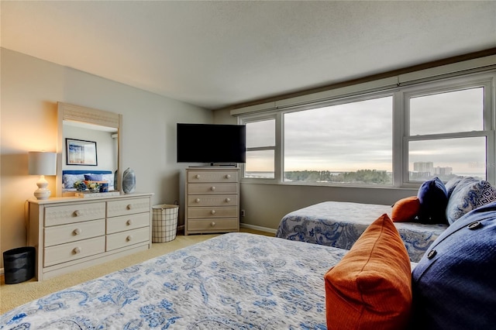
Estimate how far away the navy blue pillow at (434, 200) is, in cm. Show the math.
Edge pixels: (432, 178), (432, 223)
True size ≈ 37.7 cm
Apparent size = 223 − 178 = 45 px
Focal length ≈ 240 px
Distance = focal length × true size / apparent size = 240 × 37.7 / 45 = 201.1 cm
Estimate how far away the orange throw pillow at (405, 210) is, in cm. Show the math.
Edge pixels: (391, 208), (419, 208)
True size ≈ 24.2 cm
Apparent size = 419 − 391 = 28 px
Distance = focal length × true size / apparent size = 240 × 24.2 / 28 = 207.4 cm
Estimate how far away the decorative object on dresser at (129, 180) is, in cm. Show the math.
Edge pixels: (128, 167), (128, 193)
True size ≈ 36.2 cm
Apparent size = 193 − 167 = 26 px
Distance = focal length × true size / apparent size = 240 × 36.2 / 26 = 334.2 cm
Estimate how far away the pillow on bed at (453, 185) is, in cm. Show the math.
Edge pixels: (464, 176), (447, 197)
True size ≈ 23.4 cm
Apparent size = √((464 − 447)² + (197 − 176)²) = 27 px
Distance = focal length × true size / apparent size = 240 × 23.4 / 27 = 208.0 cm
